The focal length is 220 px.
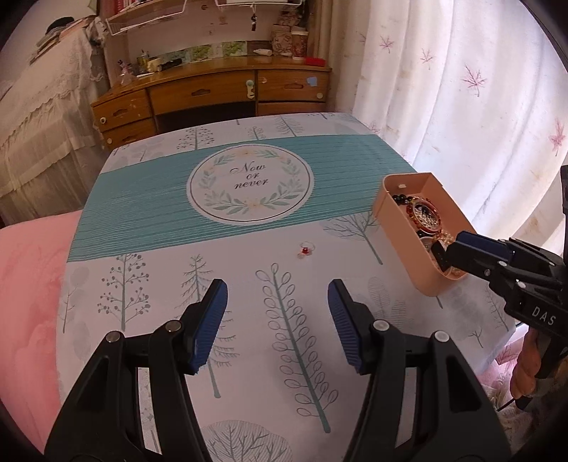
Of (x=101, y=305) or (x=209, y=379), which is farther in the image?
(x=101, y=305)

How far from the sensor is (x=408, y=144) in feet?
1.834

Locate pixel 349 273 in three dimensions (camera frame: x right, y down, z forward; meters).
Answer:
(0.082, 0.057, 0.236)

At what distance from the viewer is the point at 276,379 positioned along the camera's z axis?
0.163m

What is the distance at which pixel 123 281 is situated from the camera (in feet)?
0.705

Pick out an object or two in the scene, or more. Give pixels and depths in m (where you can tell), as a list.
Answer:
- red stone (305, 250): 0.256 m
- tablecloth (249, 192): 0.319 m
- peach tray (394, 210): 0.247 m
- white curtain (462, 89)
- pink bedcover (28, 284)

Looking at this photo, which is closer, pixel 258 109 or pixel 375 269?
pixel 375 269

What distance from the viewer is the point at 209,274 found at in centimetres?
23.1

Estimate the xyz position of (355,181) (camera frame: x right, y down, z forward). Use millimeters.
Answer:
(128, -71, 345)

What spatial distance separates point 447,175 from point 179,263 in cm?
56.5

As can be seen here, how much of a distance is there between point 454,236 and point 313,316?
260 millimetres

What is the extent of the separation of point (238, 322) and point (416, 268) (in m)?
0.209

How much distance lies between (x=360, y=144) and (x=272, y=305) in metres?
0.385

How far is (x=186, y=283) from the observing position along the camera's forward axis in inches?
8.75

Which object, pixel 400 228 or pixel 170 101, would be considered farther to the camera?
pixel 170 101

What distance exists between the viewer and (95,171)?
86.3cm

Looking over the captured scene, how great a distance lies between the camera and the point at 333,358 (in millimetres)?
176

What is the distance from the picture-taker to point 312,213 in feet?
0.967
